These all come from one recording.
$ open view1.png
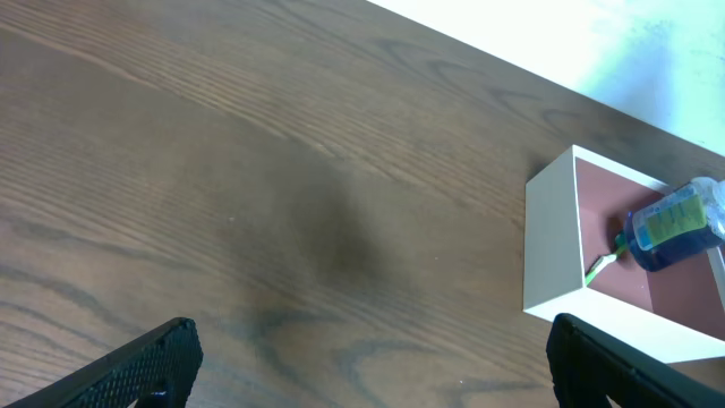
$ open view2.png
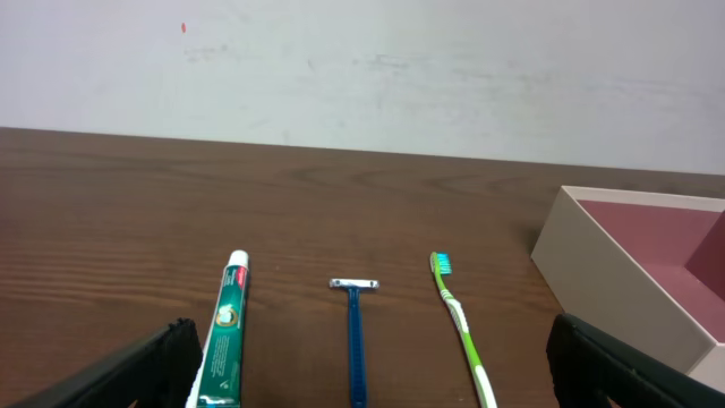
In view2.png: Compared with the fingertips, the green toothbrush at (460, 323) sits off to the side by 0.080 metres right.
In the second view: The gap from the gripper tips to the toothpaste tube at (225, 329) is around 0.214 metres.
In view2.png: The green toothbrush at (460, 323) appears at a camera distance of 0.311 metres.
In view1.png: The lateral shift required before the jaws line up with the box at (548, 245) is 0.214 metres right.
